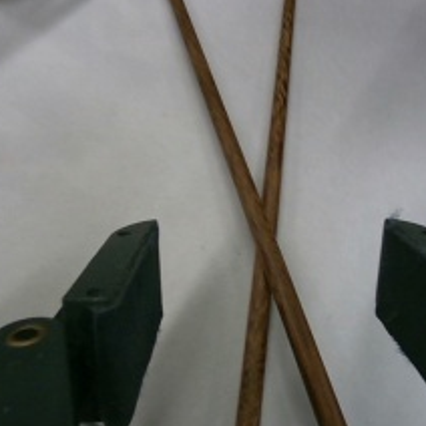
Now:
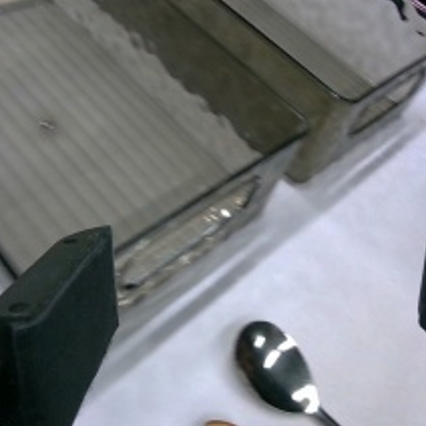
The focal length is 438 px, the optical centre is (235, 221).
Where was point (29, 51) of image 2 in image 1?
out of view
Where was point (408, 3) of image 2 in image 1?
out of view
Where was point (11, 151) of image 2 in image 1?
out of view
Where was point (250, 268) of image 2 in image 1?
out of view
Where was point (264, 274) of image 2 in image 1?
out of view
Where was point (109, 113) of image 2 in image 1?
out of view
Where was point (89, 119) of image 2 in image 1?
out of view
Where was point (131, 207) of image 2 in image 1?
out of view
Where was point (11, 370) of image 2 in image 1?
on the gripper
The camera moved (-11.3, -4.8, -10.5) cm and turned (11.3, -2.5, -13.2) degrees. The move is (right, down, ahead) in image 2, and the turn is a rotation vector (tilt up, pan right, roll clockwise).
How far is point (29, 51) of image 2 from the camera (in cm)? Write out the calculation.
Same point in image 1: out of view, so can't triangulate
Depth by eye ≈ 31.1 cm
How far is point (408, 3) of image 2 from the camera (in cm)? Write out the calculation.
Same point in image 1: out of view, so can't triangulate
Depth by eye ≈ 32.5 cm
